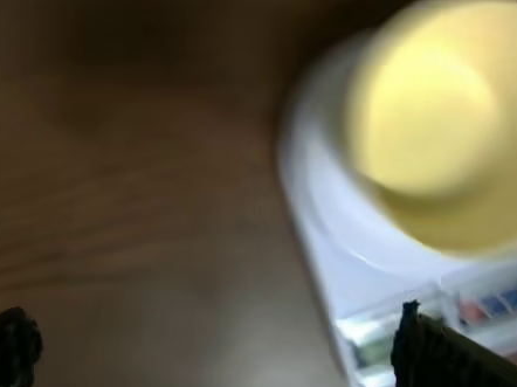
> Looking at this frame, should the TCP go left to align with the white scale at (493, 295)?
No
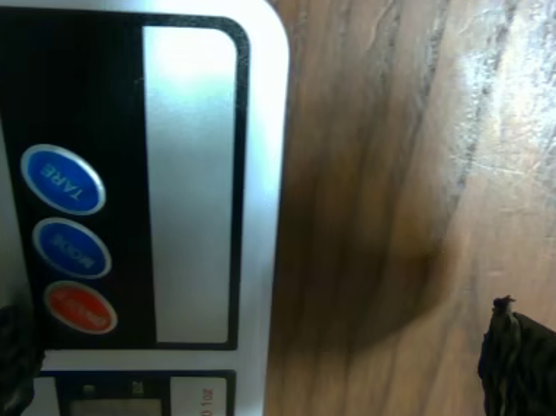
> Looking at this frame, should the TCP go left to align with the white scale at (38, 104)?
Yes
